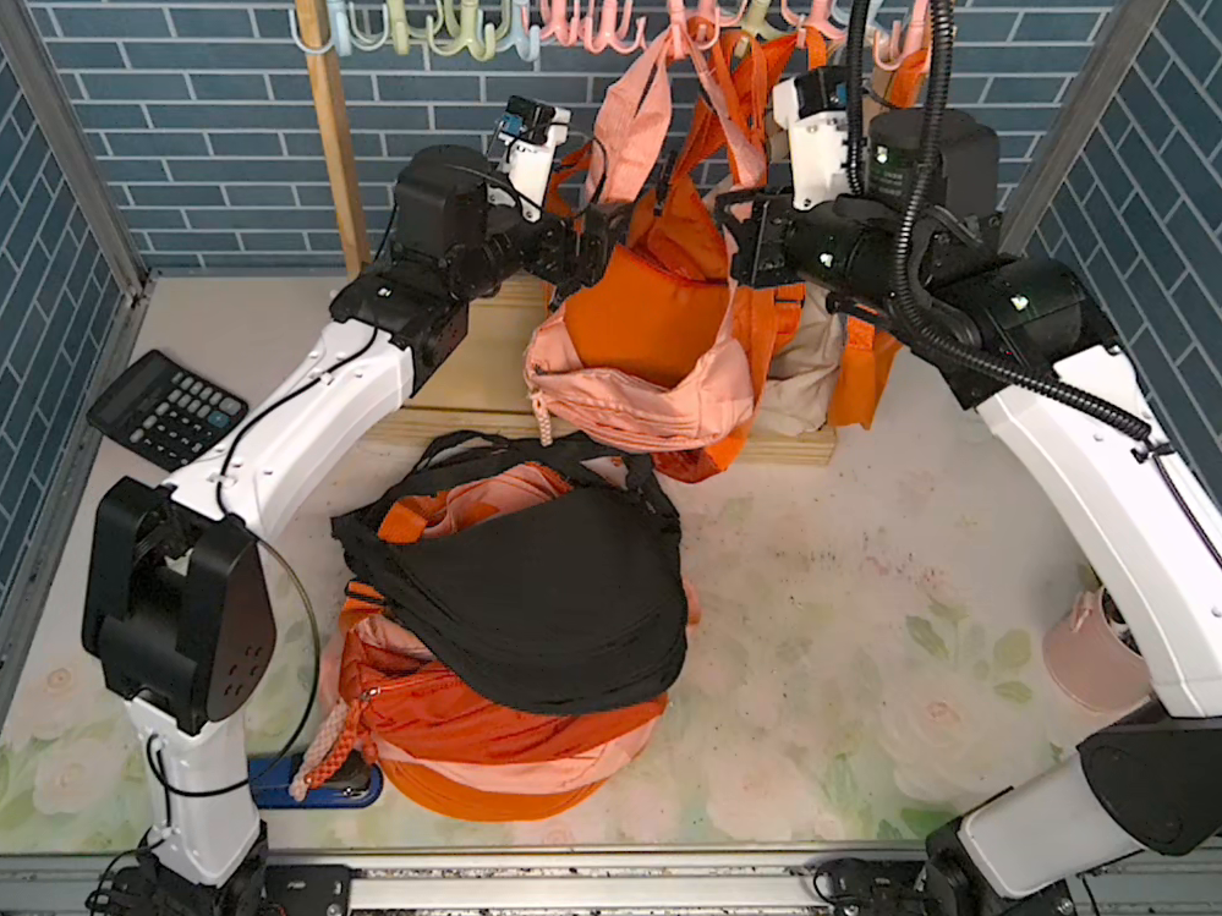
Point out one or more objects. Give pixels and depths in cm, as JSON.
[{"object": "black desk calculator", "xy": [157, 410], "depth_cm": 105.7}]
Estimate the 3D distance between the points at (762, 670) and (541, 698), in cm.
28.2
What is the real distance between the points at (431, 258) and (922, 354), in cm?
33.0
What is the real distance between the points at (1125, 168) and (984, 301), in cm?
69.9
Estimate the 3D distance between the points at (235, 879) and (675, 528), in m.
0.517
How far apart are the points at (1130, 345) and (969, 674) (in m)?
0.411
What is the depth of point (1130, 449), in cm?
45.2
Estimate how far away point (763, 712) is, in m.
0.866
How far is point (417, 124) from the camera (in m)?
1.084
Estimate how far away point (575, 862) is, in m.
0.785
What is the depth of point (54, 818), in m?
0.808
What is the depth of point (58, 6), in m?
0.969
